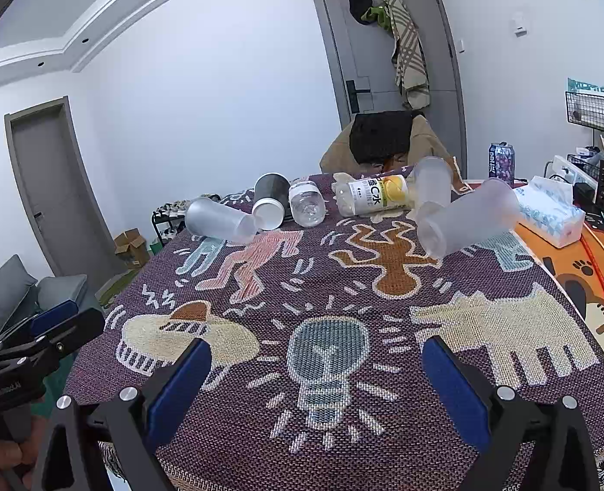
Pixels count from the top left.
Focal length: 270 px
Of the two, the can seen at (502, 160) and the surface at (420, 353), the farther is the can seen at (502, 160).
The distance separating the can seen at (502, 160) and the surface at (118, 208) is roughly 304.1 cm.
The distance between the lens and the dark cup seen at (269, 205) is 49.7 cm.
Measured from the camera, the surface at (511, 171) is 43.5 cm away.
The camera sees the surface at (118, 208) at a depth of 231.9 cm.
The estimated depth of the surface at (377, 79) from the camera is 147.8 cm.
